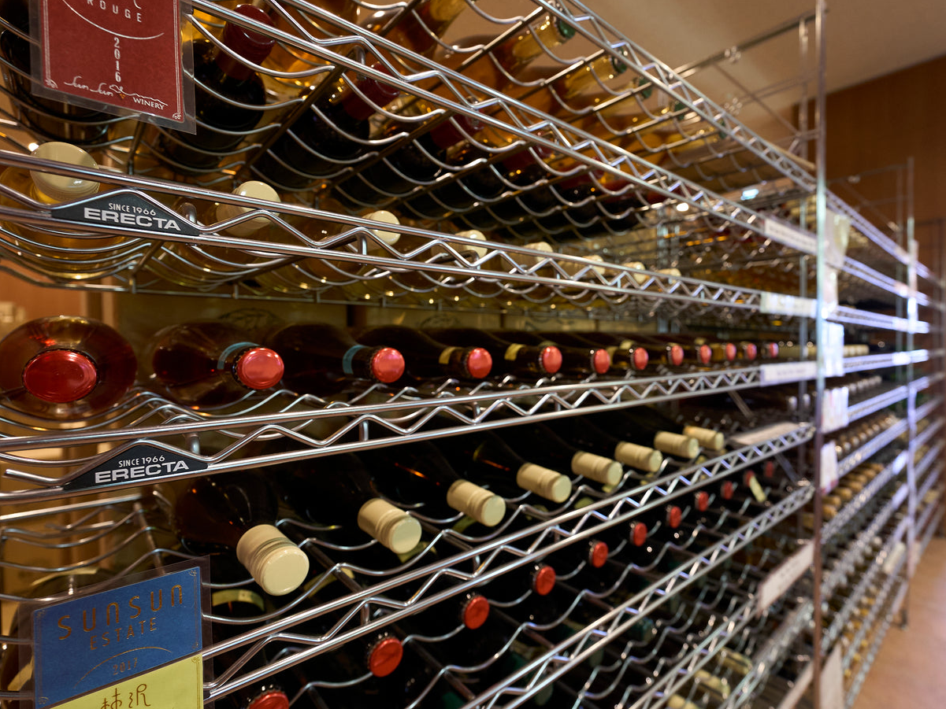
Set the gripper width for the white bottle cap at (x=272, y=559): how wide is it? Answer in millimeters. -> 29 millimeters.
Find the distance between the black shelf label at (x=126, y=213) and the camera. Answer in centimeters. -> 24.9 centimeters.
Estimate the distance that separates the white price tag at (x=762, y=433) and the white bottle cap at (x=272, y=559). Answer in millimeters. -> 573 millimeters.
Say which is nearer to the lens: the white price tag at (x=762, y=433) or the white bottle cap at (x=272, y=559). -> The white bottle cap.
